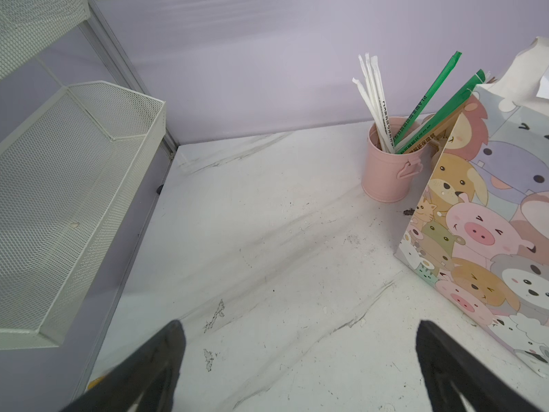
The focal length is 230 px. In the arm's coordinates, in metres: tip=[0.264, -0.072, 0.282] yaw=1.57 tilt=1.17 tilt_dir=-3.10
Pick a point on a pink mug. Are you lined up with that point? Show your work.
Pink mug: pixel (390, 170)
Spot straight below the gripper: (323, 388)
Gap right in the image ~ 0.134 m
Gap up in the image ~ 0.263 m
Image right, in the arm's axes = (cos(yaw), sin(yaw)) = (cos(1.57), sin(1.57)) = (0.001, 1.000)
Image up, in the arm's axes = (-sin(yaw), cos(yaw)) = (-1.000, 0.001)
Move = gap right * image right + gap up * image up = 0.134 * (0.001, 1.000) + 0.263 * (-1.000, 0.001) = (-0.263, 0.134) m
Target = tip + move = (0.264, -0.072) + (-0.263, 0.134) = (0.001, 0.062) m
Length of the move = sqrt((-0.263)**2 + 0.134**2) = 0.295 m
Lined up (within 0.02 m)? 0.295 >= 0.02, so no
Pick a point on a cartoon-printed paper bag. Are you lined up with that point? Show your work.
Cartoon-printed paper bag: pixel (520, 239)
Spot straight below the gripper: (323, 388)
Gap right in the image ~ 0.179 m
Gap up in the image ~ 0.079 m
Image right, in the arm's axes = (cos(yaw), sin(yaw)) = (cos(1.57), sin(1.57)) = (0.001, 1.000)
Image up, in the arm's axes = (-sin(yaw), cos(yaw)) = (-1.000, 0.001)
Move = gap right * image right + gap up * image up = 0.179 * (0.001, 1.000) + 0.079 * (-1.000, 0.001) = (-0.079, 0.179) m
Target = tip + move = (0.264, -0.072) + (-0.079, 0.179) = (0.185, 0.107) m
Length of the move = sqrt((-0.079)**2 + 0.179**2) = 0.196 m
Lined up (within 0.02 m)? 0.196 >= 0.02, so no
